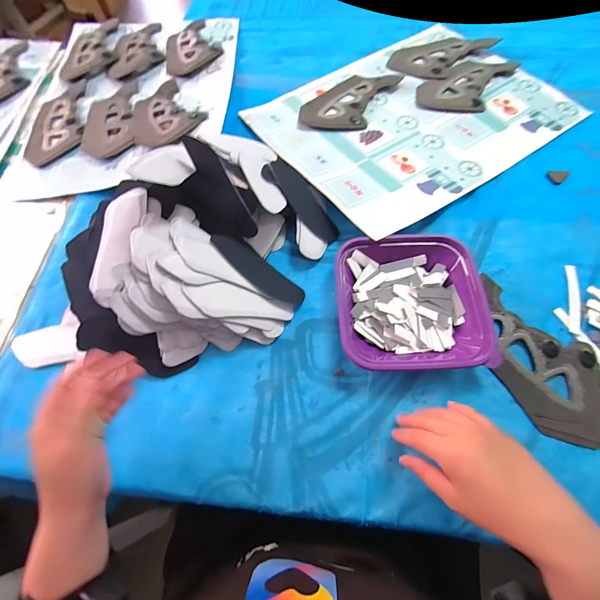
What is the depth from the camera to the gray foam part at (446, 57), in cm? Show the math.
Edge pixels: (386, 66), (499, 41)
Actual span across the view ≈ 24.2 cm
Span in the image = √((499 − 386)² + (66 − 41)²) = 116 px
Focal length ≈ 310 px
Depth = focal length × actual span / span in the image = 310 × 24.2 / 116 = 64.7 cm
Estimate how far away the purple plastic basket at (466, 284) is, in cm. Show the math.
Edge pixels: (336, 307), (489, 307)
Actual span across the view ≈ 19.8 cm
Span in the image = 489 − 336 = 153 px
Depth = focal length × actual span / span in the image = 310 × 19.8 / 153 = 40.1 cm
